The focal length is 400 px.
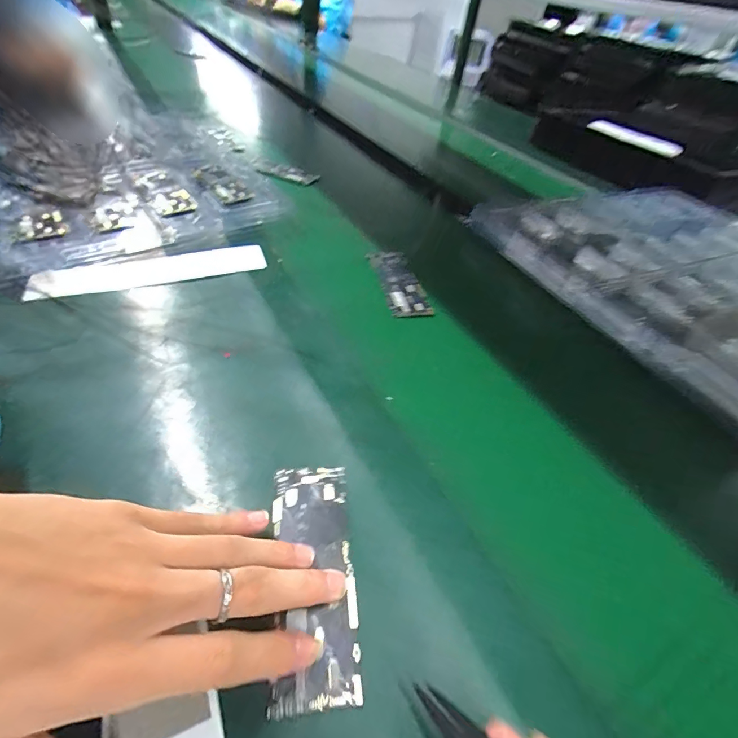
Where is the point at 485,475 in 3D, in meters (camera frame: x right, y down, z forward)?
(0.083, 0.076, 0.283)

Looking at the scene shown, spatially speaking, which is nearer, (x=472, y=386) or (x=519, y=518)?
(x=519, y=518)

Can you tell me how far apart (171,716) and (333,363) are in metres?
0.23

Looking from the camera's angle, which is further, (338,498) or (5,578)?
(338,498)

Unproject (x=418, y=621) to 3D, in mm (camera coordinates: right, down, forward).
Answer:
(27, 134, 211)

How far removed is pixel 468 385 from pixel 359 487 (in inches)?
5.45

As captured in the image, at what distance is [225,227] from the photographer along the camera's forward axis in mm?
456

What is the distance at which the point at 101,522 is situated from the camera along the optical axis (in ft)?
0.56

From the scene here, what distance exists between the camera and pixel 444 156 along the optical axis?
98.2 cm

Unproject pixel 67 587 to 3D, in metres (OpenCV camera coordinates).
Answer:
(-0.109, 0.079, 0.144)

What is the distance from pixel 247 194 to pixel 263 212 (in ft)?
0.14

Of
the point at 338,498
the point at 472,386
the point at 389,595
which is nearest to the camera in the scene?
the point at 389,595

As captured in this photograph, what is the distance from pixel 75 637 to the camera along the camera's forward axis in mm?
137

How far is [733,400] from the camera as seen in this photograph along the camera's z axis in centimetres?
36.3

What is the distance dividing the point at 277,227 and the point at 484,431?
0.34m

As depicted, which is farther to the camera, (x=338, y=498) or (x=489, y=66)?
(x=489, y=66)

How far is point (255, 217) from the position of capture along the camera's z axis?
18.90 inches

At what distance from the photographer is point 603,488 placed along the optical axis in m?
0.28

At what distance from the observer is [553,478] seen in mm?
287

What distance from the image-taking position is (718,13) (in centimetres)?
62.5

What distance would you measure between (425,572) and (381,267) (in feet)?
1.11

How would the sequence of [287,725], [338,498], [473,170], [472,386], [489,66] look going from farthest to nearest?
[489,66], [473,170], [472,386], [338,498], [287,725]

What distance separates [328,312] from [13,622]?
0.31 metres
